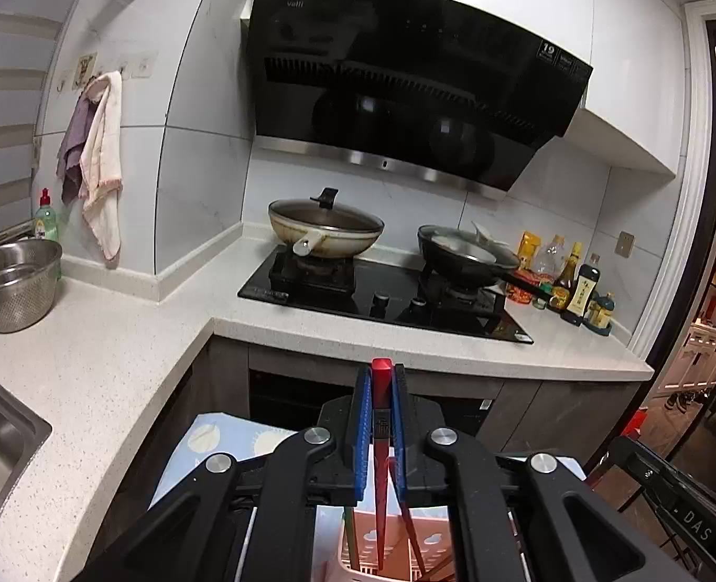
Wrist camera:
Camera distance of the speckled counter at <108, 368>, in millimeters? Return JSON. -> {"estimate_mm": 379}
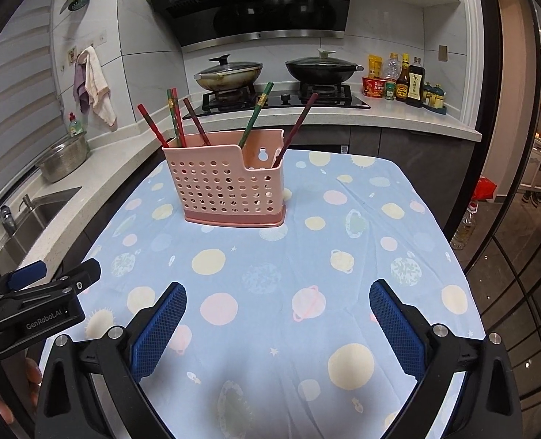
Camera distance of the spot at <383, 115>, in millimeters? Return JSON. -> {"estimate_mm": 682}
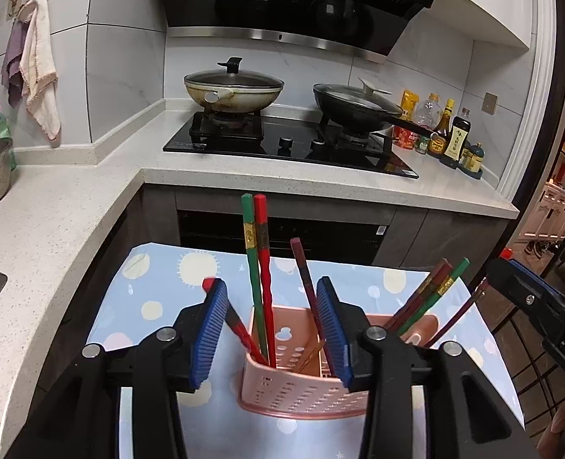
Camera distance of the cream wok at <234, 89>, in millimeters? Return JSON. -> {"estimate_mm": 633}
